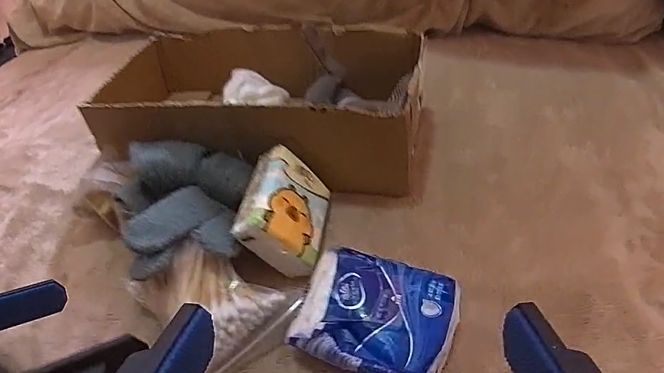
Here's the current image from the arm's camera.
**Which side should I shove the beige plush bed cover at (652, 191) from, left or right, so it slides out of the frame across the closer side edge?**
Left.

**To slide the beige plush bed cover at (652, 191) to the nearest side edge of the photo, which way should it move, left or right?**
Right.

